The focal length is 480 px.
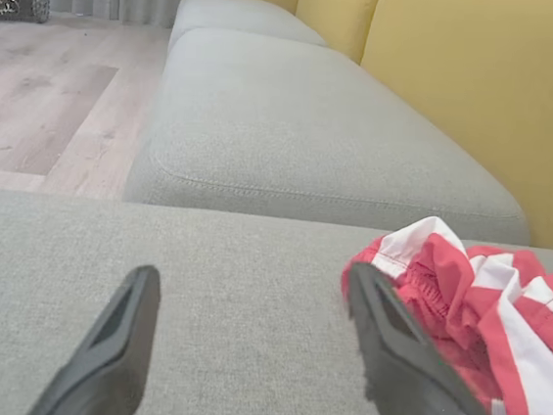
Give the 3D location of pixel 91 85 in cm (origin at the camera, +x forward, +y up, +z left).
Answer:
(195.6, 50.0, 75.9)

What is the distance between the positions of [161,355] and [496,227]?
0.546 meters

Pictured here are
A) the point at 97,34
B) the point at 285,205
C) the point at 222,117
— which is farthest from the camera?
the point at 97,34

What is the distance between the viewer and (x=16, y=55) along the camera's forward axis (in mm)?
2148

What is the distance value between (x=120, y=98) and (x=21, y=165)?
727mm

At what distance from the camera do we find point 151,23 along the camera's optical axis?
137.60 inches

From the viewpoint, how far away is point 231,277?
0.335 m

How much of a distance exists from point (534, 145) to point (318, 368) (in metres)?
0.646

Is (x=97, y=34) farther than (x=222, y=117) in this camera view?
Yes

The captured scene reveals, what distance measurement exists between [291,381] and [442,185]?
483 mm

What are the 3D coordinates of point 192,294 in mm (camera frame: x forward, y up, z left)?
(310, -57, 55)

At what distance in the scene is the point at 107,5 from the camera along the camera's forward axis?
339.8 centimetres

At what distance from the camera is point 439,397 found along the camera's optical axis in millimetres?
70

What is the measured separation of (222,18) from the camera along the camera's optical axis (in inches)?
68.25

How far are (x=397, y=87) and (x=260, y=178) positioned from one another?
0.811m

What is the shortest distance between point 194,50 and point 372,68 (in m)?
0.588

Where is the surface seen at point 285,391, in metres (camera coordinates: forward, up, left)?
(0.250, -0.098, -0.005)

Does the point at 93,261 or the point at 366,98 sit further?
the point at 366,98

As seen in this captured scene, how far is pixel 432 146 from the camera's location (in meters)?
0.783

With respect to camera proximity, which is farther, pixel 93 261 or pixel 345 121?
pixel 345 121

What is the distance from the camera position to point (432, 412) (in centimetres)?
6.9

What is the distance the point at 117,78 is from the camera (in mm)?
2109

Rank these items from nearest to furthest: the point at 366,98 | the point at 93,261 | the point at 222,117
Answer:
the point at 93,261, the point at 222,117, the point at 366,98
